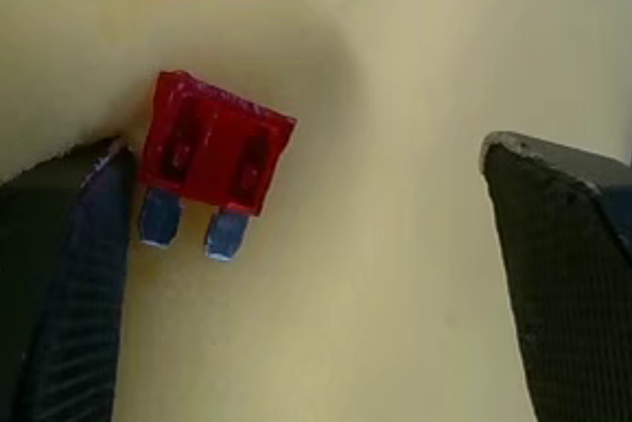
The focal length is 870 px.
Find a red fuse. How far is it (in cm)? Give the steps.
Location: (213, 149)
Edge pixels: (170, 244), (229, 93)
Size in the image = √((229 - 170)² + (244 - 93)²) = 162 px
True size ≈ 1.8 cm
Distance from the camera = focal length · true size / size in the image = 870 · 1.8 / 162 = 9.7 cm
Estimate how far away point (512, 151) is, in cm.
9.0
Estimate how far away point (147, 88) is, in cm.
9.6
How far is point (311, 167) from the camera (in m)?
0.115
